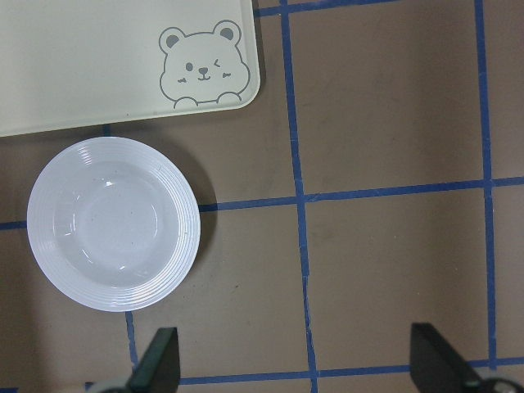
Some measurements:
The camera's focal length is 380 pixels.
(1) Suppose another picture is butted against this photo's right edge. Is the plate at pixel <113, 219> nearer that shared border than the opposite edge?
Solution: no
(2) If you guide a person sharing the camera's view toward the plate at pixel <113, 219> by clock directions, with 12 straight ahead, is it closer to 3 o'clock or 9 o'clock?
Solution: 9 o'clock
